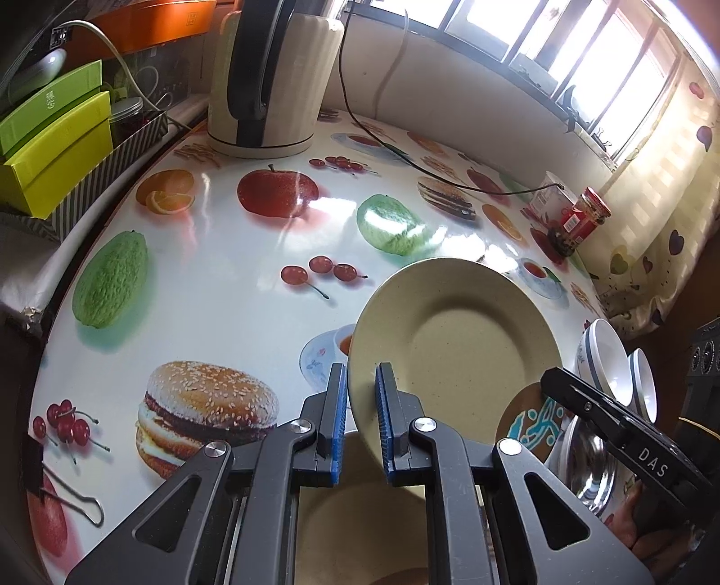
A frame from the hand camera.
How far does the camera sit from the spot at pixel (234,341)? Use inches.
Answer: It's 6.7 inches away.
Which sits in front relative to the camera, the spot at pixel (275,152) or the beige plate located at (455,347)?
Answer: the beige plate located at (455,347)
ok so the spot at pixel (345,487) and the spot at pixel (135,303), which one is further away from the camera in this shot
Answer: The spot at pixel (135,303) is farther.
What's the 3D distance the beige plate located at (455,347) to the spot at pixel (234,341)? Use inches.
Answer: Close to 5.5 inches.
How far is the spot at pixel (353,122) beyond the spot at pixel (209,271) as seen from the camera? Use inches.
Answer: My estimate is 8.8 inches.
